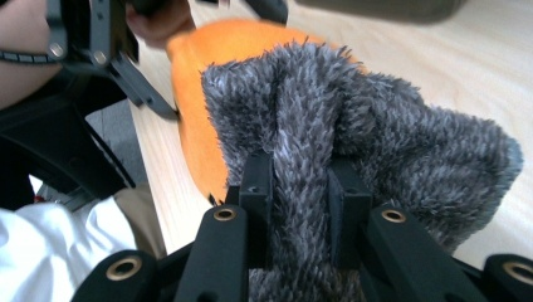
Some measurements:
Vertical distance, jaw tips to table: 0.09 m
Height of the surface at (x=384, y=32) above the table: 0.00 m
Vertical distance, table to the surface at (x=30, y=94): 0.05 m
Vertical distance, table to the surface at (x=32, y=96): 0.04 m
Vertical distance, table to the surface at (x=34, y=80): 0.06 m
